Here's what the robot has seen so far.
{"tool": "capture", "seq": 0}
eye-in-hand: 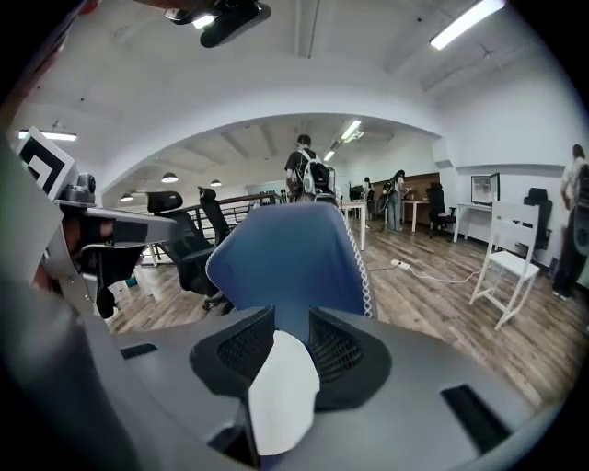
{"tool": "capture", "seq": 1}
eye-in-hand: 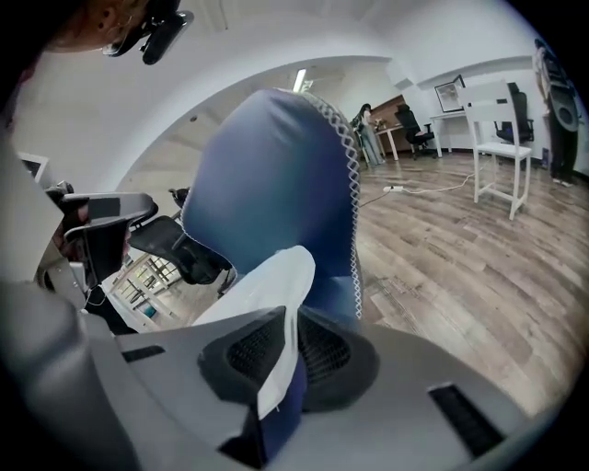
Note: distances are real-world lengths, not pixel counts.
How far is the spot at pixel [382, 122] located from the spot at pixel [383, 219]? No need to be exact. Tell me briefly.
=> Looks like 3554mm.
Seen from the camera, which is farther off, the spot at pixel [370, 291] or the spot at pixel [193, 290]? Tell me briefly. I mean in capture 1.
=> The spot at pixel [193, 290] is more distant.
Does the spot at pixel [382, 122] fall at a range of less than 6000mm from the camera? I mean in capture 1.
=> Yes
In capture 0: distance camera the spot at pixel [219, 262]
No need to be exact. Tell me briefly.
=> Maybe 365mm.
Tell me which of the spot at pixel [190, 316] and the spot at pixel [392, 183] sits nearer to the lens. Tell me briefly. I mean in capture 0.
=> the spot at pixel [190, 316]
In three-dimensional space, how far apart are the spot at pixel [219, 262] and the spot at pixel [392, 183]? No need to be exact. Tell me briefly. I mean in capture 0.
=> Around 3577mm, point to point.
